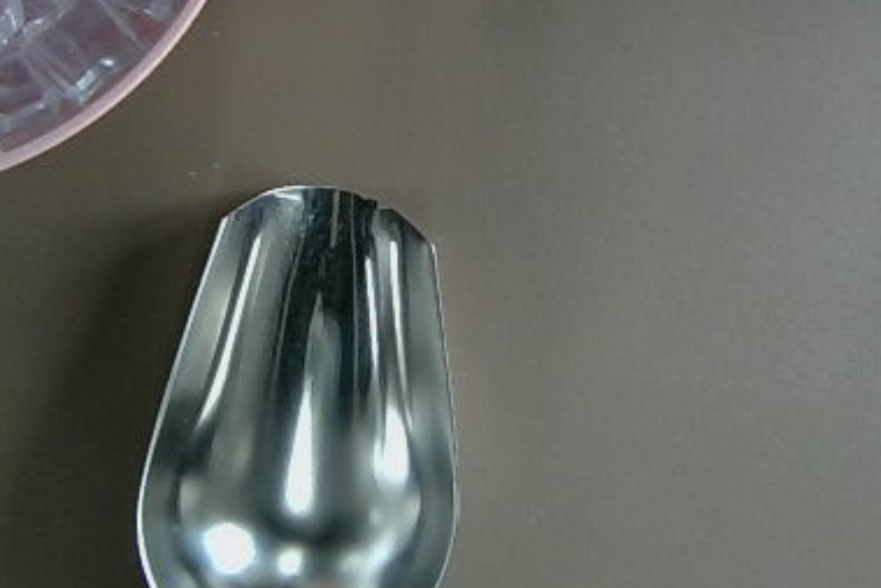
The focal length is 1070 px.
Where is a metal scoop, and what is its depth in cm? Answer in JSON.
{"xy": [296, 489], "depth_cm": 34.6}
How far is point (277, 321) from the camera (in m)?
0.348
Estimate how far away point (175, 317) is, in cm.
36.1
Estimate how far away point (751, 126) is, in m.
0.381
